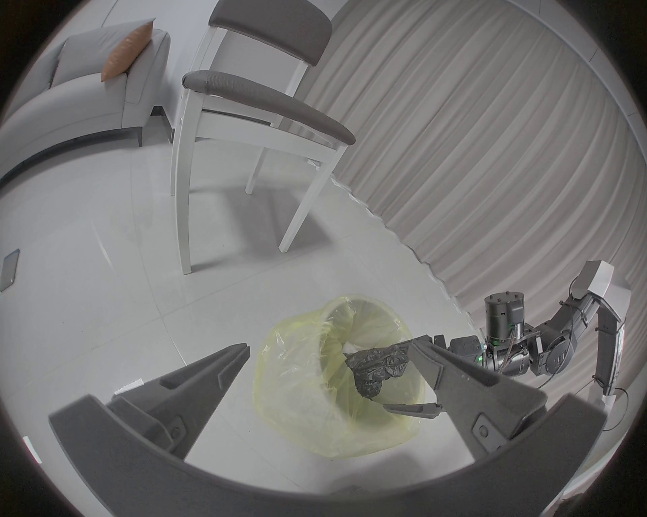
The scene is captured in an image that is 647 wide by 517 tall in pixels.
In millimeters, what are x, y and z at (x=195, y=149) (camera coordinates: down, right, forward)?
(-654, -758, 786)

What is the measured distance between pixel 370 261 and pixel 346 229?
0.235 m

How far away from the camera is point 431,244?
124.3 centimetres

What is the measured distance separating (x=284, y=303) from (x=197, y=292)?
246 millimetres

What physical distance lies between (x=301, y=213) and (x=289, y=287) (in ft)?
0.775

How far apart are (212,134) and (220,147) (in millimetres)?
1053

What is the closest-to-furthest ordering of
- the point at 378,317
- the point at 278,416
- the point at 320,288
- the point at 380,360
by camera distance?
the point at 278,416 < the point at 380,360 < the point at 378,317 < the point at 320,288

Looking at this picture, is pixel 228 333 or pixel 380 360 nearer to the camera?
pixel 380 360

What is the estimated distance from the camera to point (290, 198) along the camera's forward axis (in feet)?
3.051

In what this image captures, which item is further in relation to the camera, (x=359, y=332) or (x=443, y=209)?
(x=443, y=209)

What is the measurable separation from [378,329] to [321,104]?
1.955m

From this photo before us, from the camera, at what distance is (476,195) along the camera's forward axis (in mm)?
945

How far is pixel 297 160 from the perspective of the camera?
1.430 meters

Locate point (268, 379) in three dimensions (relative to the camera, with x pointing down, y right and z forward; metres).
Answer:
(0.153, -0.070, 0.189)

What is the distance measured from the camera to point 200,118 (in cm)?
17.6

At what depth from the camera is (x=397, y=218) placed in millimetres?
1339

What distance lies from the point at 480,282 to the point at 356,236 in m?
1.043

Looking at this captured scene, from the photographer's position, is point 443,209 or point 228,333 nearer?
point 228,333

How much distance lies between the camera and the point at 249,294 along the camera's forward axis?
1.536 feet

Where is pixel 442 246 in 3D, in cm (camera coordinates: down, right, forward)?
(-10.5, 92.9, 119.4)

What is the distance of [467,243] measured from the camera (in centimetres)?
106.6

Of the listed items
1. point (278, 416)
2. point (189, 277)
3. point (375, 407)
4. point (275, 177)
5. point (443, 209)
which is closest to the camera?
point (278, 416)

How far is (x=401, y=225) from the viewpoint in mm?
1371
